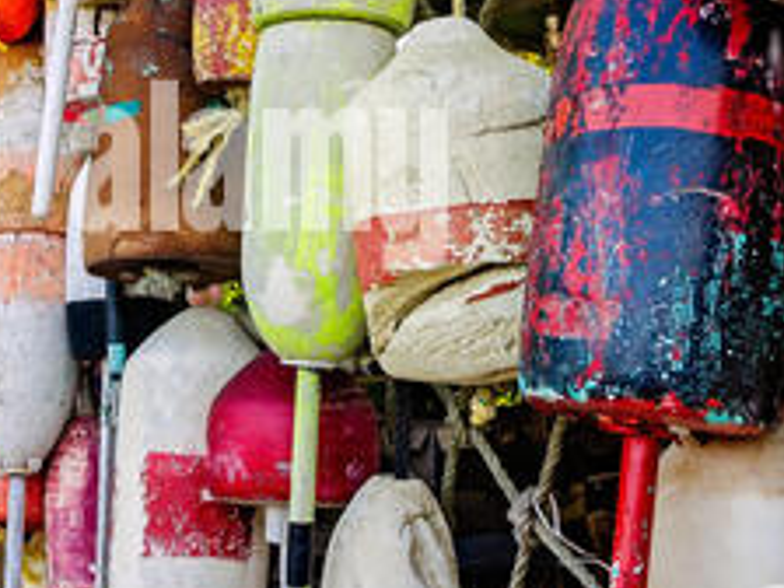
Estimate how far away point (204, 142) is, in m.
1.026
